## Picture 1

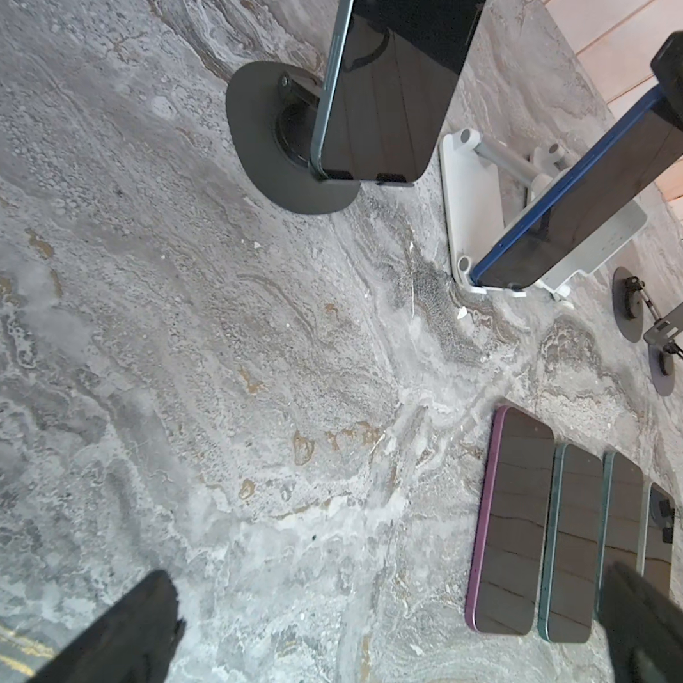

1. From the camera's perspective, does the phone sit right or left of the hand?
right
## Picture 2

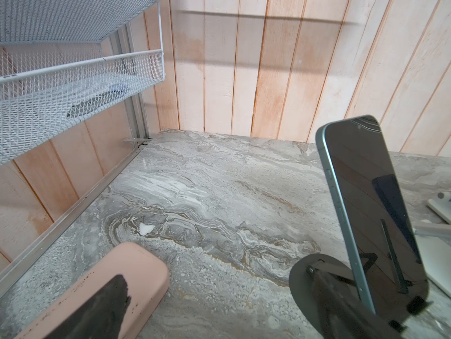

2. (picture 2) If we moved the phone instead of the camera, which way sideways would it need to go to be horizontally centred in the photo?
left
